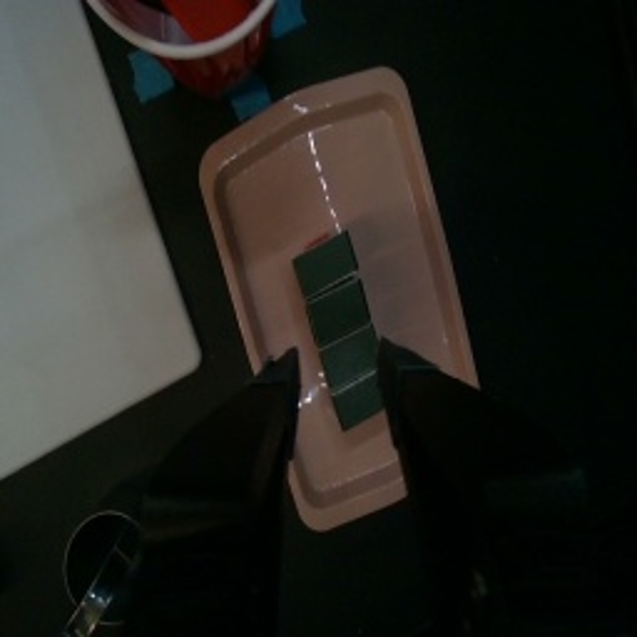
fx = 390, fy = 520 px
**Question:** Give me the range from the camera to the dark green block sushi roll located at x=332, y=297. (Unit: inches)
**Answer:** 9.6 in.

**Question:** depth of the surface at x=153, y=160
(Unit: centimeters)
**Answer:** 25.9 cm.

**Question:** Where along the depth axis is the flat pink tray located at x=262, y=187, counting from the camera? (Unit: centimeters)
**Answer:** 26.9 cm.

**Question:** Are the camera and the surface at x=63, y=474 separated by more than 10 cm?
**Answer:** Yep.

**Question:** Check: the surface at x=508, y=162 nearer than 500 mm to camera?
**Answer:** Yep.

